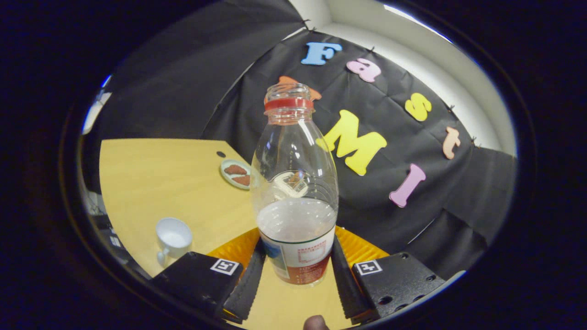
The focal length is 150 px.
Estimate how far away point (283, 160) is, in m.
0.089
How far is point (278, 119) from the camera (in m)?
0.092
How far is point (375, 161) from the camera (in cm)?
78.0
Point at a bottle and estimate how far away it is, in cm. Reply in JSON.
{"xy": [294, 184], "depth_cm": 8.9}
